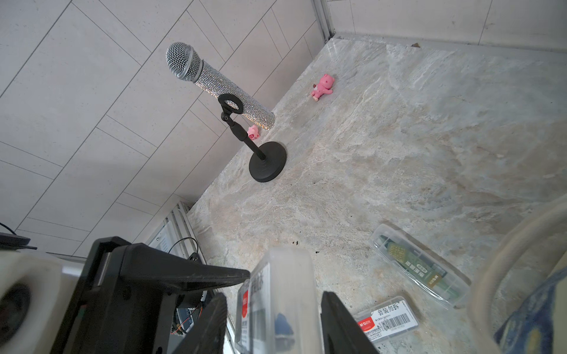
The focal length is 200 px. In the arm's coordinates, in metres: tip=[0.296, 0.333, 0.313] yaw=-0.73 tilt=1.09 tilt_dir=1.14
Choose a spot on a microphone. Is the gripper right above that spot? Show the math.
Microphone: at (190, 68)
Spot straight below the gripper: (367, 312)
Gap right in the picture: about -0.158 m
Gap up in the picture: about 0.315 m
Picture right, in the arm's axes = (cos(yaw), sin(yaw)) = (cos(-0.73), sin(-0.73)) = (0.745, -0.667)
Picture up, in the arm's axes = (-sin(yaw), cos(yaw)) = (0.667, 0.745)
Move = gap right * picture right + gap up * picture up = -0.158 * (0.745, -0.667) + 0.315 * (0.667, 0.745) = (0.092, 0.340) m
Goal = tip + move = (0.296, 0.333) + (0.092, 0.340) = (0.388, 0.673) m
Length of the move = sqrt(0.092^2 + 0.340^2) = 0.352 m
Lined up (within 0.02 m)? 0.352 >= 0.02, so no
